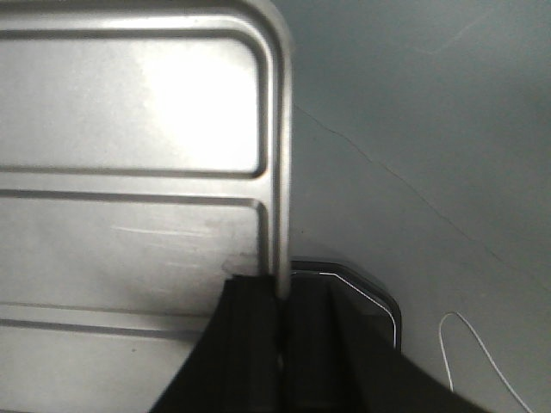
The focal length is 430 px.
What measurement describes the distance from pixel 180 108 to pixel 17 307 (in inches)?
3.34

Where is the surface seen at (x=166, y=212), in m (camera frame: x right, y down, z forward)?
(-0.033, 0.006, 0.131)

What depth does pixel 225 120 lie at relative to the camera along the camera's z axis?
11.3cm

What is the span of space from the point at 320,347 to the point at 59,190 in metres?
0.091

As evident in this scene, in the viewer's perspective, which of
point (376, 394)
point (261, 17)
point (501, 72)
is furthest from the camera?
point (501, 72)

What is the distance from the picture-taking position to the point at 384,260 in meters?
0.969

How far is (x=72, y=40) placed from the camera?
112mm

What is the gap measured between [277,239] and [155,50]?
0.059 meters

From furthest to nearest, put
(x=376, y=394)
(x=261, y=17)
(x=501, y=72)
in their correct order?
(x=501, y=72) → (x=261, y=17) → (x=376, y=394)

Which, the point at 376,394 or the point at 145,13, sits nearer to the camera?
the point at 376,394

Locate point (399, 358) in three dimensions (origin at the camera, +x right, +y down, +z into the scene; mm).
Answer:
(22, 30, 76)

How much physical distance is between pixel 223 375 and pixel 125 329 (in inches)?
3.14

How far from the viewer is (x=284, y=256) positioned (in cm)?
11.4

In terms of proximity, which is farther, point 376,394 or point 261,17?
point 261,17

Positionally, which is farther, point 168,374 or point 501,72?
point 501,72

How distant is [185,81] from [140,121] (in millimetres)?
17

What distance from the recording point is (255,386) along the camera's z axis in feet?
0.234

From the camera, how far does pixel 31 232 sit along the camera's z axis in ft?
0.429

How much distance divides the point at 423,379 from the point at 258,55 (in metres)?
0.080

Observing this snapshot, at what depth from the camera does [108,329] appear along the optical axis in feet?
0.459

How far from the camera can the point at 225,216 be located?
0.119 metres

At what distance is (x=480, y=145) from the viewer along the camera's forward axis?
3.134 ft

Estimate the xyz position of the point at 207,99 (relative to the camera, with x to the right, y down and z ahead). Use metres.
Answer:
(-0.018, -0.025, 0.112)
